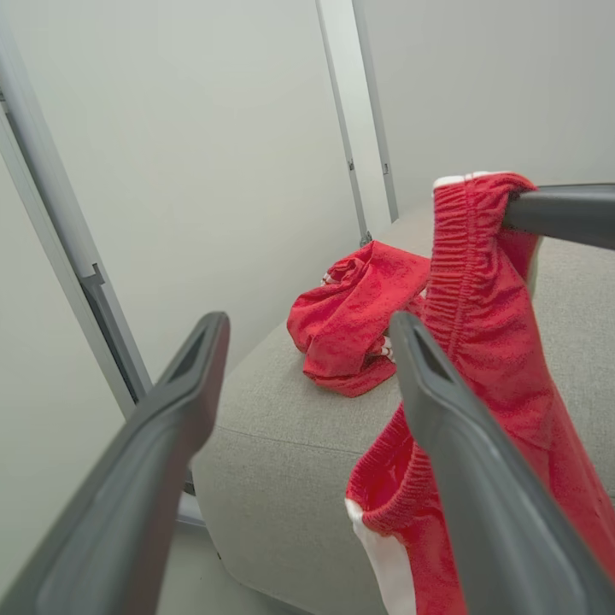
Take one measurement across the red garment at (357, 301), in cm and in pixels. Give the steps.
Real size ≈ 16.2 cm
Edges: (324, 386), (381, 243)
Apparent size = sqrt((381 - 324)^2 + (386 - 243)^2) = 154 px
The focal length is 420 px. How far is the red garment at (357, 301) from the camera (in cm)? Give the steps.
Depth = focal length * real size / apparent size = 420 * 16.2 / 154 = 44.2 cm
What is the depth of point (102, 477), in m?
0.063
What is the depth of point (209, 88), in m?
0.873
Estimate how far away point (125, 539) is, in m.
0.056
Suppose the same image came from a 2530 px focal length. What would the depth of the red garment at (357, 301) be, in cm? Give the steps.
Depth = focal length * real size / apparent size = 2530 * 16.2 / 154 = 266.1 cm
